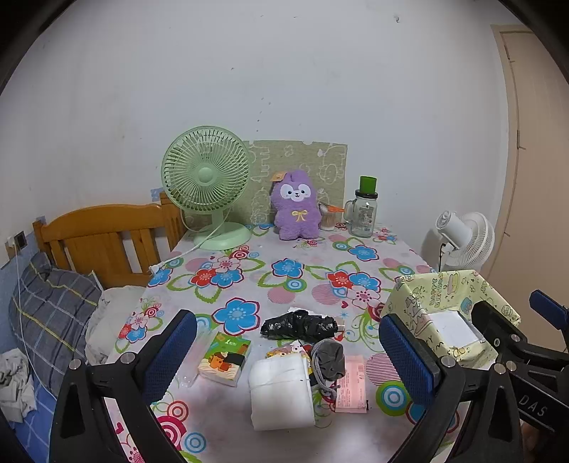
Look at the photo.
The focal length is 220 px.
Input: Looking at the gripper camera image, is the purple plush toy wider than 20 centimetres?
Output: No
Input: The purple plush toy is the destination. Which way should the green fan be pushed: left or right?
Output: Right
